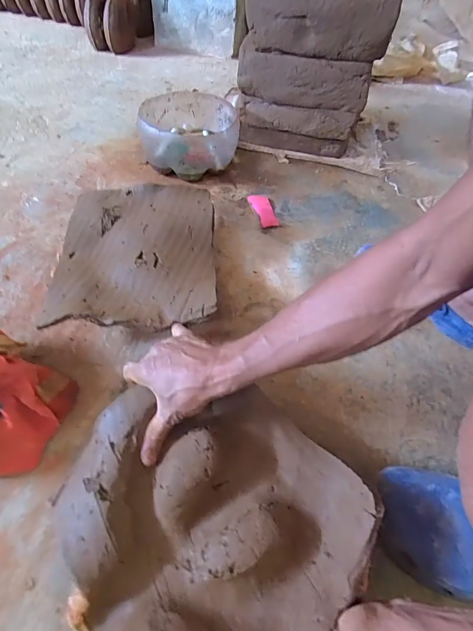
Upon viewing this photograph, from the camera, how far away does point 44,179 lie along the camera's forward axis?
74.4cm

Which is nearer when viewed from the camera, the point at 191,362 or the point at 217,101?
the point at 191,362

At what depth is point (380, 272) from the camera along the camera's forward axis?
1.065ft

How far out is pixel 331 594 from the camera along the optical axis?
35.7 centimetres

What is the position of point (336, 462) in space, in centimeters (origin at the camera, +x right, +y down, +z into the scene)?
(11.2, 16.0, 43.3)

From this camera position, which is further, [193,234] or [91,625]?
[193,234]

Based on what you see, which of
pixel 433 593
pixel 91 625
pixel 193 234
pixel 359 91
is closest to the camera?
pixel 91 625

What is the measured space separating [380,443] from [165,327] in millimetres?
331

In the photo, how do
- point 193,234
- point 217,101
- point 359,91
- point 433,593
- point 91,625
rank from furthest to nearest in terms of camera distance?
point 217,101 > point 359,91 > point 193,234 > point 433,593 > point 91,625

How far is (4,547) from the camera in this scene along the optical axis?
406 mm

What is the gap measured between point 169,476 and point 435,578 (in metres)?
0.288

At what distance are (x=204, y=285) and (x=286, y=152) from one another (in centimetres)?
54.4

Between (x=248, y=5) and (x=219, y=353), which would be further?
(x=248, y=5)

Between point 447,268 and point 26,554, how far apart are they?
50.5 centimetres

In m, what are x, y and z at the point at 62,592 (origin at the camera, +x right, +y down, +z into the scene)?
(-0.177, 0.273, 0.390)

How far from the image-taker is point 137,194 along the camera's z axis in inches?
24.91

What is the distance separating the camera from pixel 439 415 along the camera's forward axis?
0.543 meters

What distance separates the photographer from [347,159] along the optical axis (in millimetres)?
898

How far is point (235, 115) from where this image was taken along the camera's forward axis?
2.636 feet

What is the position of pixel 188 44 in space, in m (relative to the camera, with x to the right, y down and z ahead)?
(-0.196, -1.108, 1.282)

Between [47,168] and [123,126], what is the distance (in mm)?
269

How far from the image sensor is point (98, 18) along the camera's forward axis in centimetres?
115.7

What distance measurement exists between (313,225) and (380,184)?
244 millimetres
